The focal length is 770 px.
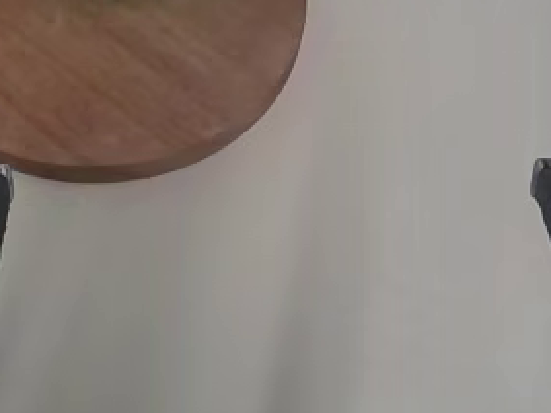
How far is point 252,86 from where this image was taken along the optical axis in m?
0.246

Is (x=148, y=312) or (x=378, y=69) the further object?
(x=378, y=69)

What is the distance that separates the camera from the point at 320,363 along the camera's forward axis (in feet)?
0.732

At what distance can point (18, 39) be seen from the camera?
245 mm

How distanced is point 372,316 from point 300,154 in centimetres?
5.5

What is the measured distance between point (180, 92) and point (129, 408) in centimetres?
9.6

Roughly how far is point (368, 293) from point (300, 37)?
3.43 inches

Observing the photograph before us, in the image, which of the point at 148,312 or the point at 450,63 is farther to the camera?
the point at 450,63

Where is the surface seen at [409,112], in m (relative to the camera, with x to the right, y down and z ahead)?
(0.044, -0.032, 0.259)

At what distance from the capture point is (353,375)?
223 mm

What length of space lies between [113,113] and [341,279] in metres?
0.086

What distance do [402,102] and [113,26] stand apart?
0.100m

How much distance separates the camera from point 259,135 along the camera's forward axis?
0.251 metres

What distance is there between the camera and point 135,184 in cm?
23.9

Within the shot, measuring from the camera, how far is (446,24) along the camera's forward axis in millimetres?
275

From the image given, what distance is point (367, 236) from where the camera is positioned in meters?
0.240

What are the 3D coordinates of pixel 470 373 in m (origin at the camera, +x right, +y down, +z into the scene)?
(0.054, 0.046, 0.226)

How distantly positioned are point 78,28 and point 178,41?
0.111ft

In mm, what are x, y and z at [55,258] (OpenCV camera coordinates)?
(-65, 15, 227)

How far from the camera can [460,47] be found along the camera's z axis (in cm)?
27.1
